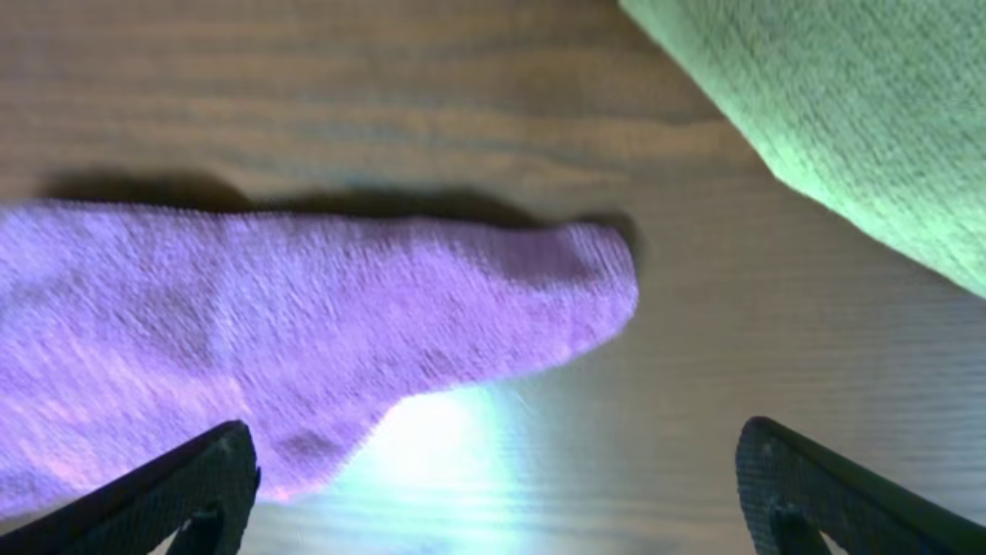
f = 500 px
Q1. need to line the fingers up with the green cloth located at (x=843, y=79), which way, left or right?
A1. right

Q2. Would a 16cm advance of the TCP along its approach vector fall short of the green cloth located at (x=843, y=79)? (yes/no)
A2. no

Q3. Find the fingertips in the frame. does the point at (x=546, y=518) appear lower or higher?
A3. lower

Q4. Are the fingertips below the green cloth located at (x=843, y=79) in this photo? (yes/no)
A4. yes

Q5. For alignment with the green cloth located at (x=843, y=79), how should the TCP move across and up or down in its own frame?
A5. right 11.5cm, up 6.2cm

